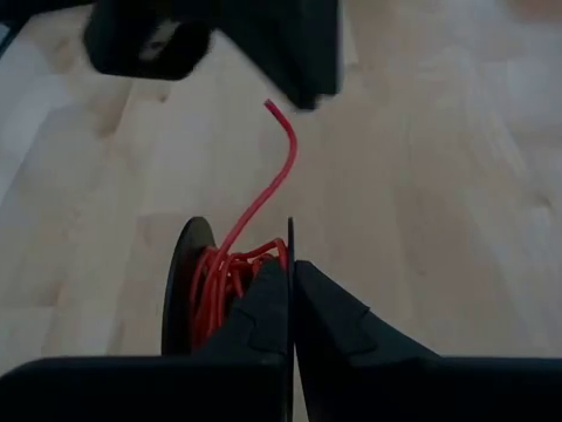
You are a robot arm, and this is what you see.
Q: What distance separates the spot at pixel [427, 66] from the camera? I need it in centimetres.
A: 31.5
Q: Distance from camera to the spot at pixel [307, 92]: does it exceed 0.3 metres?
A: no
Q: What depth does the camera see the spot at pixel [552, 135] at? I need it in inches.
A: 10.1
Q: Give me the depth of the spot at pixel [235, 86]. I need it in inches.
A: 13.1
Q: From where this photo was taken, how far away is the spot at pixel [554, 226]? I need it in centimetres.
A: 21.8
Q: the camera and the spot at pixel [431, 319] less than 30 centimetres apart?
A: yes
